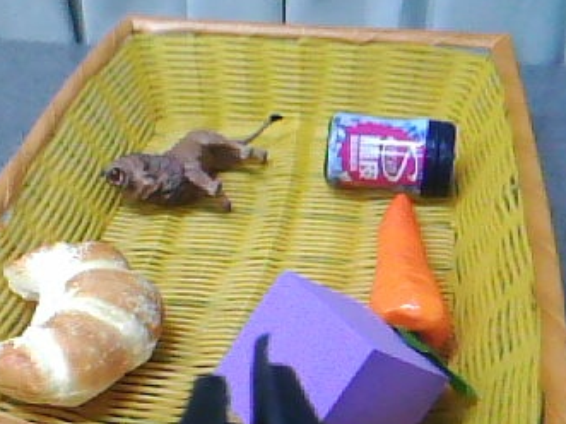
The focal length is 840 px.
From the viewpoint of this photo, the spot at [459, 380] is 14.2 inches away.
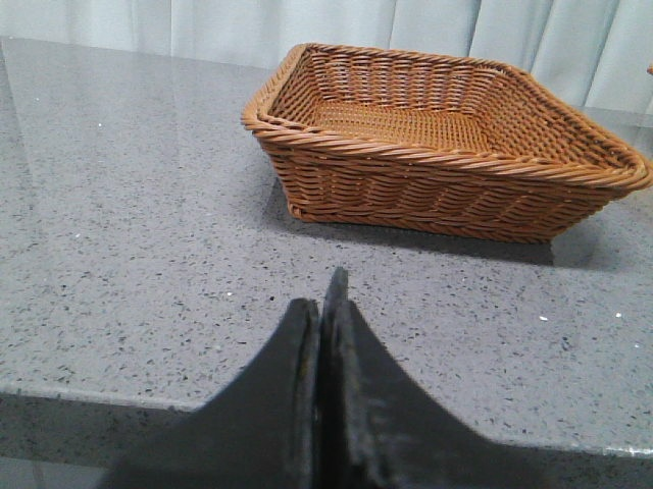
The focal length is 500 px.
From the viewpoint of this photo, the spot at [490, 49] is 28.1 inches away.
